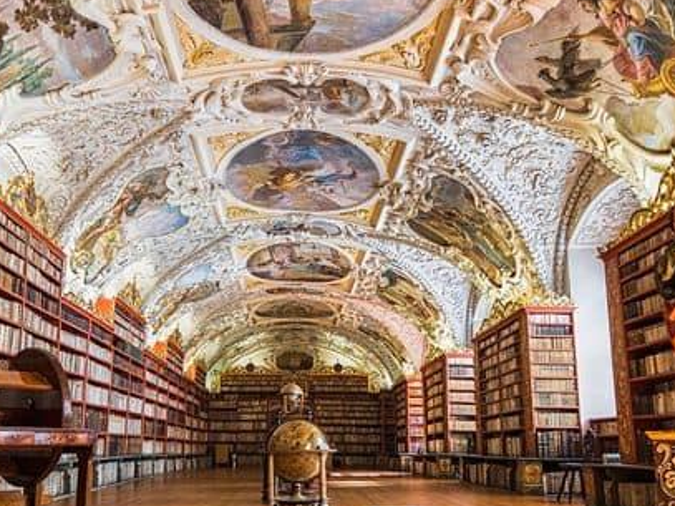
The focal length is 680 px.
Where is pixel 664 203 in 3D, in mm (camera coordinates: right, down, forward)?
(3866, -564, 8388)

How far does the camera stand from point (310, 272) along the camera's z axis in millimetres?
20740

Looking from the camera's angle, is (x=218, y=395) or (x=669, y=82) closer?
(x=669, y=82)

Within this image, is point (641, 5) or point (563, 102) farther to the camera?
point (563, 102)

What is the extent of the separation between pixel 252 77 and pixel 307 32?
1226mm

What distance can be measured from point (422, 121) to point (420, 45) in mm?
1870

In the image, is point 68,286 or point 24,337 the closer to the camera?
point 24,337

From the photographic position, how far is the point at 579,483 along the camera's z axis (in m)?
11.8

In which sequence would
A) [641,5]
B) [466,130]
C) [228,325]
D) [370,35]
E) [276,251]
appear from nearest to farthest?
[641,5] → [370,35] → [466,130] → [276,251] → [228,325]

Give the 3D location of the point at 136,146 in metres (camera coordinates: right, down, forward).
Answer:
(-3.21, -1.67, 10.80)

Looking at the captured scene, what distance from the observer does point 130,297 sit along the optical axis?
53.6ft

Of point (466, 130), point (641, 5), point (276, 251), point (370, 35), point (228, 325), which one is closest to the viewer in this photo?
point (641, 5)

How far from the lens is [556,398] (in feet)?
40.0

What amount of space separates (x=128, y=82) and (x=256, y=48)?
1.76 meters

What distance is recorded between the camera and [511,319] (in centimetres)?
1312

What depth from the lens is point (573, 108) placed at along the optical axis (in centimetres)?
913

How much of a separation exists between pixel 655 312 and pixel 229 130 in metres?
7.00

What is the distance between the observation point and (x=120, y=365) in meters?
15.8

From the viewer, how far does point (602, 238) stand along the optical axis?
12.4 m

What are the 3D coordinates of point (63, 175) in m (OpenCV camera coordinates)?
(-4.33, -1.21, 10.61)

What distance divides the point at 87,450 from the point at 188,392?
21345 millimetres

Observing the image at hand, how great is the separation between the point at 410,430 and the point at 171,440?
8440mm

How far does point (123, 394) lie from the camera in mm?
16179
